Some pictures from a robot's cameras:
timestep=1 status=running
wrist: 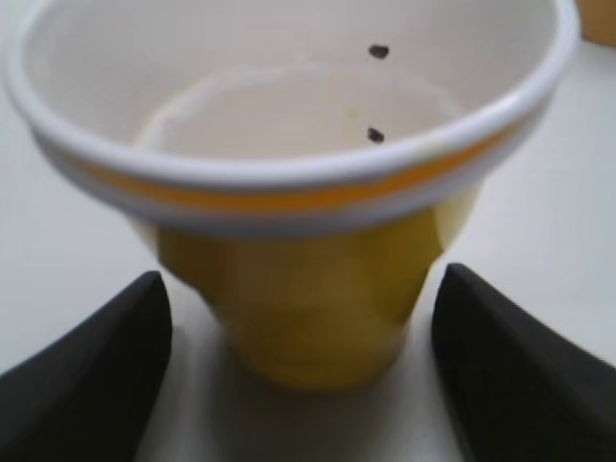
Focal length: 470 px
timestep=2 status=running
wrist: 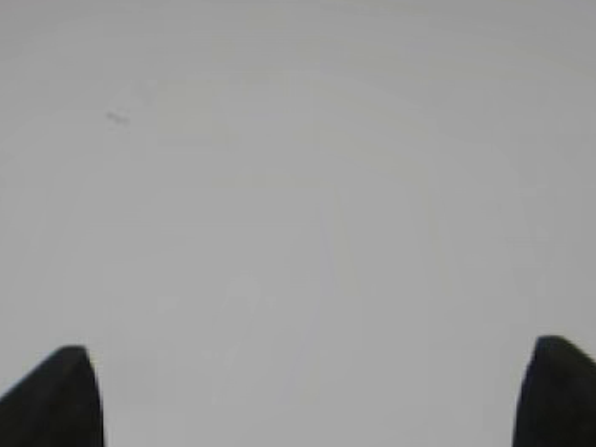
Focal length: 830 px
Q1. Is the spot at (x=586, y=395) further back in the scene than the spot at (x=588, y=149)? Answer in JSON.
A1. {"result": false}

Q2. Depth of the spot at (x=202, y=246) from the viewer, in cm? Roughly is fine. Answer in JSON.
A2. {"result_cm": 39}

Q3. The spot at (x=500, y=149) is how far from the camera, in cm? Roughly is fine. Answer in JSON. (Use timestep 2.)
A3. {"result_cm": 44}

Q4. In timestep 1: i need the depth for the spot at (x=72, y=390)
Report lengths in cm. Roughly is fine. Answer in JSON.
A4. {"result_cm": 7}

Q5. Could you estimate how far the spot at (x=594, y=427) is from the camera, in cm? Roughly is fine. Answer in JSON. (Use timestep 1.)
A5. {"result_cm": 6}

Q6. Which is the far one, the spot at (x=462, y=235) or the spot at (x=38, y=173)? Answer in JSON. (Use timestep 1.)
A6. {"result": "spot at (x=38, y=173)"}

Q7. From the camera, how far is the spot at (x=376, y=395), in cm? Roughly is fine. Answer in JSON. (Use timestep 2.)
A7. {"result_cm": 34}

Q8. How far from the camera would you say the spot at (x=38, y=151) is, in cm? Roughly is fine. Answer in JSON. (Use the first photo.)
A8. {"result_cm": 18}

